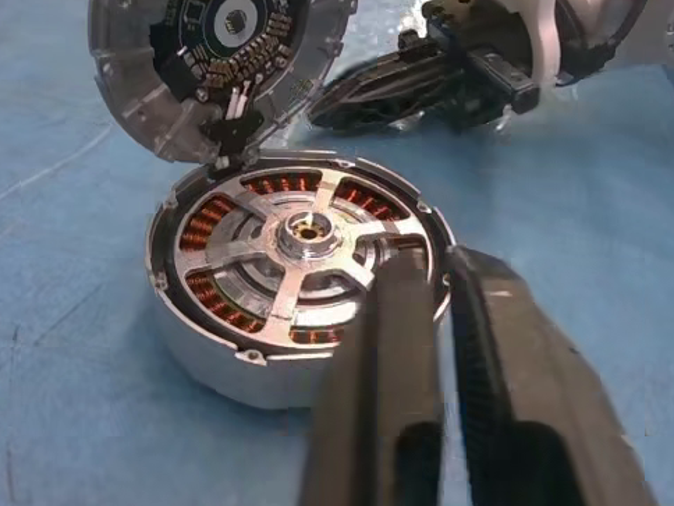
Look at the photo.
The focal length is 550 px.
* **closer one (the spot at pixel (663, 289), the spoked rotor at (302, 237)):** The spoked rotor at (302, 237).
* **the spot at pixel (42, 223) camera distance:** 0.201 meters.
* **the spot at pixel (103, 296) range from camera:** 0.183 meters.
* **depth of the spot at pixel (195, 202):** 0.176 meters.
